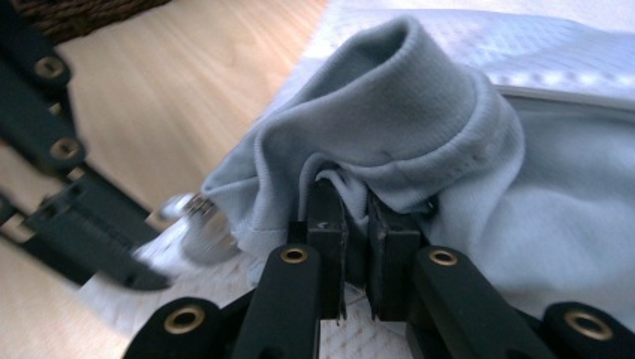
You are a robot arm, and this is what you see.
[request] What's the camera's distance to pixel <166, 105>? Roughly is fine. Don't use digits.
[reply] Nineteen centimetres
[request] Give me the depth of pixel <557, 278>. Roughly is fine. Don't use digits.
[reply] Eight centimetres
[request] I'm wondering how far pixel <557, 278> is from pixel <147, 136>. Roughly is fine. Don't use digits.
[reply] Nineteen centimetres
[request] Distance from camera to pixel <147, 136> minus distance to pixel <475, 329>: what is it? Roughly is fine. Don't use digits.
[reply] Thirteen centimetres
